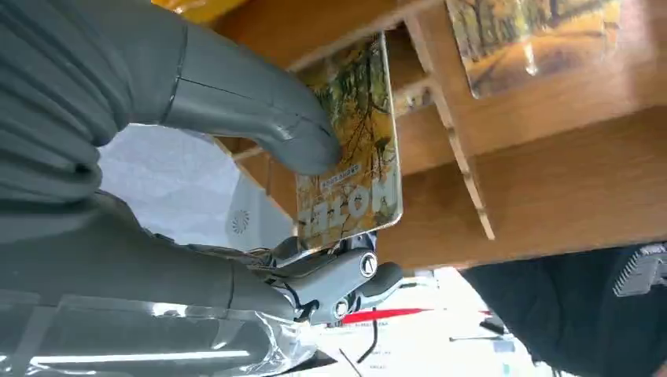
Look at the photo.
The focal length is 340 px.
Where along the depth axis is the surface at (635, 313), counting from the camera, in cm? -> Somewhere near 55.8cm.
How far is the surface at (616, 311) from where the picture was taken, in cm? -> Estimated at 56.5cm.
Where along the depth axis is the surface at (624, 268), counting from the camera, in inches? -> I'd say 22.4in.
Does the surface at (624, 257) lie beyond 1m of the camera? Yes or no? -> No
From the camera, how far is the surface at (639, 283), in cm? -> The depth is 56.0cm.
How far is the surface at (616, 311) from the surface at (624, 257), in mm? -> Somewhere around 92mm.
